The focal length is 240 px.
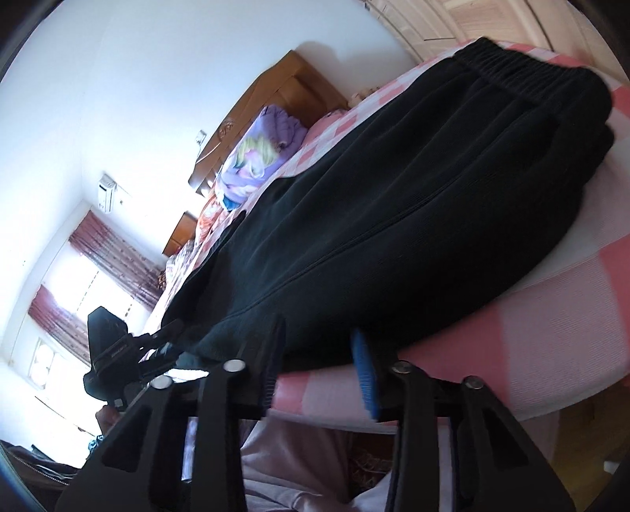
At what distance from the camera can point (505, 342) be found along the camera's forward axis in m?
0.072

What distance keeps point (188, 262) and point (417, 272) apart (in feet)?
10.208

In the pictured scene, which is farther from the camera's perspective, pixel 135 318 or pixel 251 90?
pixel 135 318

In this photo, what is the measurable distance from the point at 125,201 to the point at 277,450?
4131 millimetres

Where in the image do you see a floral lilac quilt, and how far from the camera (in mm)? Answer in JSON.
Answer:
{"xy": [256, 158], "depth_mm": 1310}

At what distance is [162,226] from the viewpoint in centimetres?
317.2

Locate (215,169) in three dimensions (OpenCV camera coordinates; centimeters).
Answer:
(-98.5, -90.4, 210.8)

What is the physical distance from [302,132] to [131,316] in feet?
13.594

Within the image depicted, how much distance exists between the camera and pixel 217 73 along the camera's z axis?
4.720ft

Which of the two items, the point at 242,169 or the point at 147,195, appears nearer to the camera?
the point at 242,169

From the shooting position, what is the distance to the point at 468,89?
12.1 centimetres

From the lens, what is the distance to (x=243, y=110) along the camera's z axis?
64.56 inches

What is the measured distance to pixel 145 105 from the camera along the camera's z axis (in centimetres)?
166.6

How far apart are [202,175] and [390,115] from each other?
2516mm

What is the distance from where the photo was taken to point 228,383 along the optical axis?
0.232 feet

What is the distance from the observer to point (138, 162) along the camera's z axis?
2274 millimetres

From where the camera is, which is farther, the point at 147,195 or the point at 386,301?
the point at 147,195

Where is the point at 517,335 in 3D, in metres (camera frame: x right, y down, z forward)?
(0.081, 0.030, 0.069)
